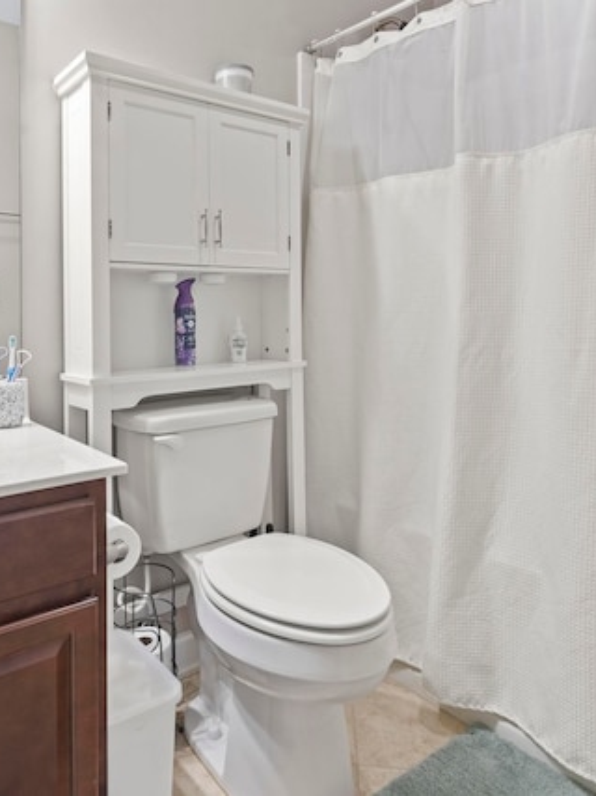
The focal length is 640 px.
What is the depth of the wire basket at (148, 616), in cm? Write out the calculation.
Edge pixels: (165, 562), (165, 664)
Actual span across the line of sight ≈ 27.6 cm
Span in pixels = 664 − 562 = 102 px
Distance from the camera = focal length × actual span ÷ span in pixels = 640 × 27.6 ÷ 102 = 173.2 cm
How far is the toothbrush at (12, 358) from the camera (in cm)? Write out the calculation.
Edge pixels: (13, 335), (11, 381)
Actual span across the line of sight ≈ 10.5 cm
Span in pixels = √((13 − 11)² + (381 − 335)²) = 46 px
Distance from the camera = focal length × actual span ÷ span in pixels = 640 × 10.5 ÷ 46 = 146.1 cm
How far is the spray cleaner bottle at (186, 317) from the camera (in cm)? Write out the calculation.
Edge pixels: (185, 278), (185, 366)
Actual span across the line of sight ≈ 24.3 cm
Span in pixels = 366 − 278 = 88 px
Distance from the camera = focal length × actual span ÷ span in pixels = 640 × 24.3 ÷ 88 = 176.7 cm
